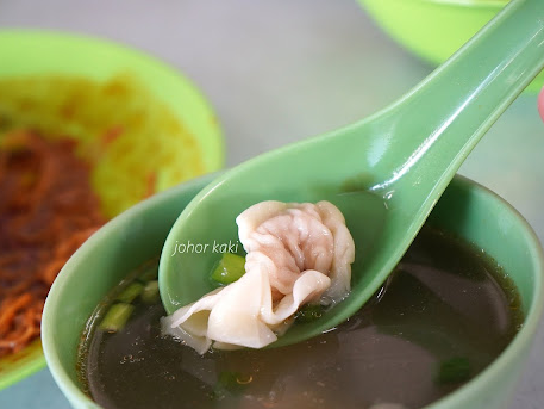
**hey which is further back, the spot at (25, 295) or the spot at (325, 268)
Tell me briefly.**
It would be the spot at (25, 295).

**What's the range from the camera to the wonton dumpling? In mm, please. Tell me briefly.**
302mm or so.

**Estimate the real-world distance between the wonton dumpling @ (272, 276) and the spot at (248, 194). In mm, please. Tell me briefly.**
Roughly 27mm.

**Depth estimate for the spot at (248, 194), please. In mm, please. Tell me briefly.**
The camera is 320mm from the spot at (248, 194).

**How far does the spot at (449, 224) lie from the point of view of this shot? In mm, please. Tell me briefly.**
That's 317mm.

